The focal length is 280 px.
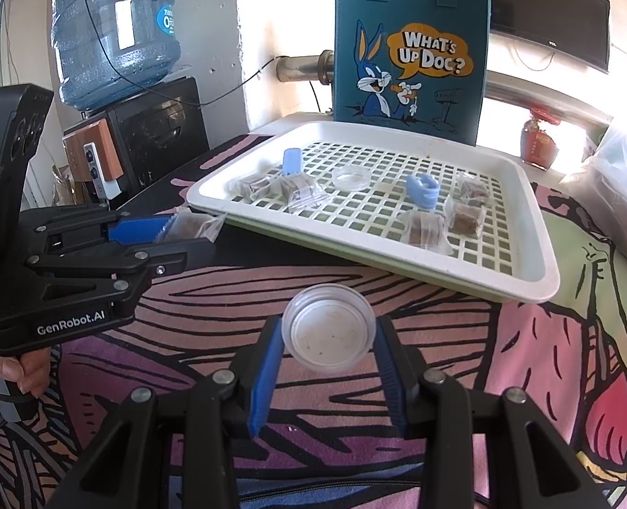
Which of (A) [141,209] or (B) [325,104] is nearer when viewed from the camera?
(A) [141,209]

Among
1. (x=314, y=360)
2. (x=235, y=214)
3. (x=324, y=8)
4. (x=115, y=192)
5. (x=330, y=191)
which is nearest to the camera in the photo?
(x=314, y=360)

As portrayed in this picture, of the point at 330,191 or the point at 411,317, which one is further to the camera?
the point at 330,191

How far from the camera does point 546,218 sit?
23.6 centimetres

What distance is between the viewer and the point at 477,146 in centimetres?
42.9

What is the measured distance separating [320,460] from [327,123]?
38.8 centimetres

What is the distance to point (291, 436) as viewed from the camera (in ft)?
0.383

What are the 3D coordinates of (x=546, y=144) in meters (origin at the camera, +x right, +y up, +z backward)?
(0.381, 0.182, -0.323)

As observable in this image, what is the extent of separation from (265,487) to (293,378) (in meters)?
0.062

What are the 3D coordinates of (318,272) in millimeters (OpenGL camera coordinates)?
(4, -13, -201)

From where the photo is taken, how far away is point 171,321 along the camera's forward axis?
17.2 centimetres

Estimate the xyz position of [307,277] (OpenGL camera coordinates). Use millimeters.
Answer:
(-5, -16, -198)

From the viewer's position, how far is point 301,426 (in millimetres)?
121

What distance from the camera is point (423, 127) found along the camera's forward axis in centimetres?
39.6

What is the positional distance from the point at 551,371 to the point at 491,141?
1.555 feet

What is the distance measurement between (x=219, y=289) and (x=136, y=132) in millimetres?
352

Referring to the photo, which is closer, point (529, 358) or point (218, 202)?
point (529, 358)

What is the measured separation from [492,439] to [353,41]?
49.8cm

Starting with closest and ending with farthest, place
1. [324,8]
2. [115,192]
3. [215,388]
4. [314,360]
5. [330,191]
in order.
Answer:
[215,388] → [314,360] → [330,191] → [115,192] → [324,8]

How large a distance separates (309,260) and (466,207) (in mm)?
135

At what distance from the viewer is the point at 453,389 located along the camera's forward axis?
0.066 meters

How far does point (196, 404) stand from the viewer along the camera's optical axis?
6.4 centimetres

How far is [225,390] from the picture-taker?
71mm
